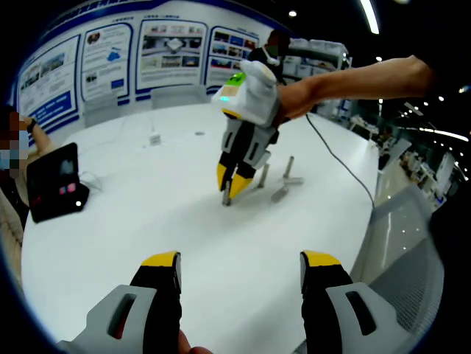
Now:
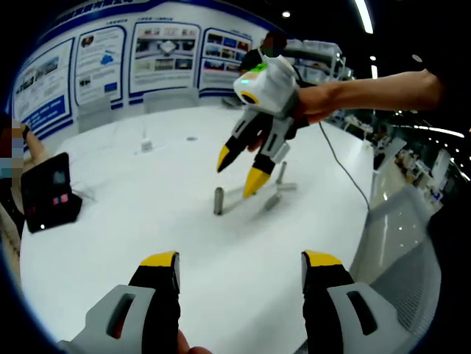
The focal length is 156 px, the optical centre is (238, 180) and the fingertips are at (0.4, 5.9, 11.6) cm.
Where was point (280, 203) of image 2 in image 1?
[286, 197]
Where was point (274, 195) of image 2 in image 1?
[281, 188]
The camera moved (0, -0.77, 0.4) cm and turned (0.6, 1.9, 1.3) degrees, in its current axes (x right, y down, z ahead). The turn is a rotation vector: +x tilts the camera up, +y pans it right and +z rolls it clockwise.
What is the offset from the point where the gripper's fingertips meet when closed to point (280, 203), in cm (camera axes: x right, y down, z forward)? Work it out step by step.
Match in image 1: (286, 197)
Lens distortion: small
Without the rotation = (286, 197) rotated by (-0.6, -1.9, -1.3) degrees = (281, 197)
Shift in y = 197 - 203 = -6 px, too small to triangulate
Estimated depth ≈ 32.1 cm
Right of the camera ≈ 8.9 cm
Down from the camera ≈ 4.9 cm
From the fingertips = (right, down, depth) - fingertips = (8.9, 4.9, 32.1) - (0.4, 5.9, 11.6) = (8.5, -1.0, 20.5) cm
Would closing now pinch that exact spot? no
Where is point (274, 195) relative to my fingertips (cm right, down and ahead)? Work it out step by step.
Match in image 1: (281, 188)
Lens distortion: small
Without the rotation = (281, 188) rotated by (-0.6, -1.9, -1.3) degrees = (276, 189)
Shift in y = 189 - 195 = -6 px, too small to triangulate
Estimated depth ≈ 33.1 cm
Right of the camera ≈ 7.9 cm
Down from the camera ≈ 3.1 cm
From the fingertips = (right, down, depth) - fingertips = (7.9, 3.1, 33.1) - (0.4, 5.9, 11.6) = (7.5, -2.8, 21.5) cm
Would closing now pinch that exact spot? no
